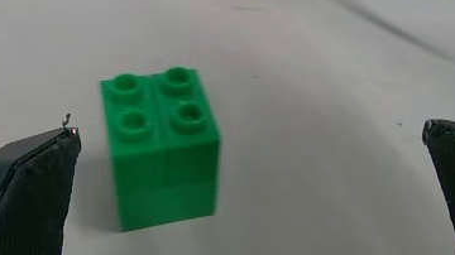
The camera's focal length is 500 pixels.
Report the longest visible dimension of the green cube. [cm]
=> Around 4.7 centimeters, longest side.
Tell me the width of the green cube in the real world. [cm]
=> 3.0 centimeters or so.
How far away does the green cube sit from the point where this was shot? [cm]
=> Roughly 13.5 centimeters from the viewpoint.
